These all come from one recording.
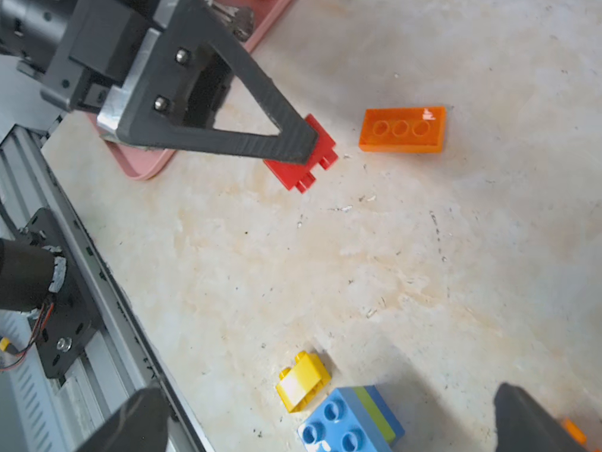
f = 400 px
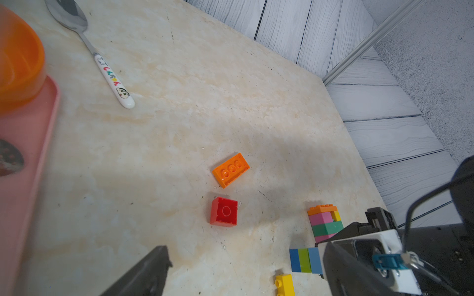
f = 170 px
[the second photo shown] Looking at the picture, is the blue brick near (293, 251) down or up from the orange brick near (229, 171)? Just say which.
down
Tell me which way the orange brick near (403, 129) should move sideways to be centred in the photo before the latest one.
left
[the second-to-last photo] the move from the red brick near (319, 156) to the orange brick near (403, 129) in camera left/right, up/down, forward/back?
2.4 in right; 0.9 in up; 4.5 in forward
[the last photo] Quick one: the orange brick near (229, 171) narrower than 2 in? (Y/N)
Y
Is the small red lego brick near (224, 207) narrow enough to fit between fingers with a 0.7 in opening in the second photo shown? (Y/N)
N
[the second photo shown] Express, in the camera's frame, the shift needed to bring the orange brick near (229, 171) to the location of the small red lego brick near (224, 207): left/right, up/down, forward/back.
0.1 in left; 1.7 in down; 1.6 in back
